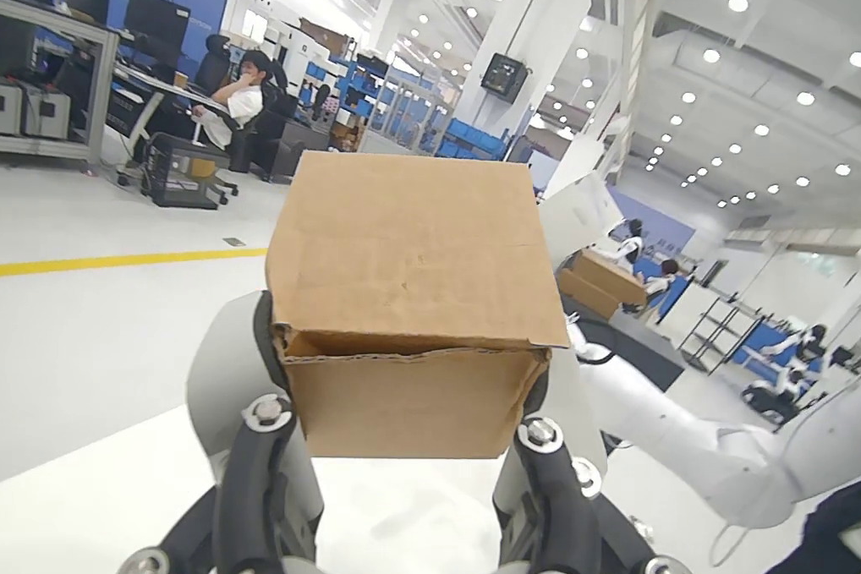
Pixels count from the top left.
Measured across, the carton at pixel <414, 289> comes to 0.073 m.
